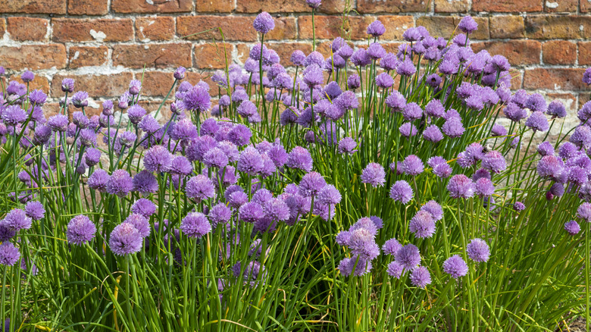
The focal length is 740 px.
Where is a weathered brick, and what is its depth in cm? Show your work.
Position in the image: (95, 84)
Edges: (51, 85), (129, 83)
Size in pixels = √((129 - 51)² + (85 - 83)²) = 78 px
True size ≈ 22.5 cm
Depth = focal length × true size / size in pixels = 740 × 22.5 / 78 = 213.5 cm
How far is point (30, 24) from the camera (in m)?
2.134
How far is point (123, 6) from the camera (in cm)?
213.8
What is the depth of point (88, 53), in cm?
215.2
